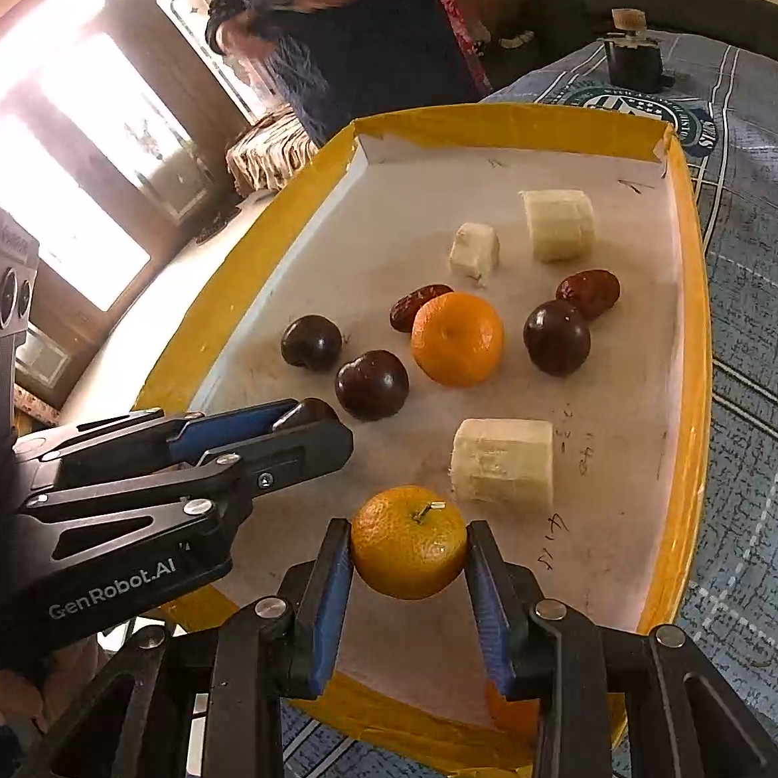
Please work out how wide the stemmed mandarin at column 409, row 544 is. (Unit: m) Answer: 0.032 m
How far off is the stemmed mandarin at column 409, row 544 from whoever took this picture, in m? Answer: 0.104 m
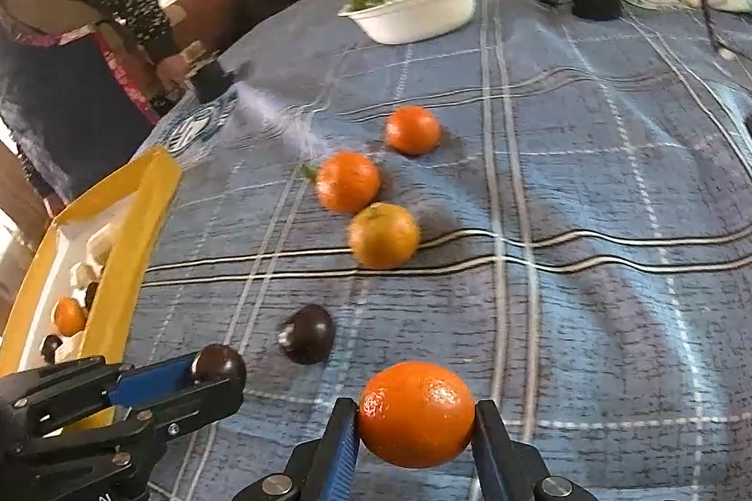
Please work out how wide the orange at column 417, row 413 is. (Unit: m) Answer: 0.034 m
How far off is the orange at column 417, row 413 from whoever took this picture, in m? Answer: 0.105 m
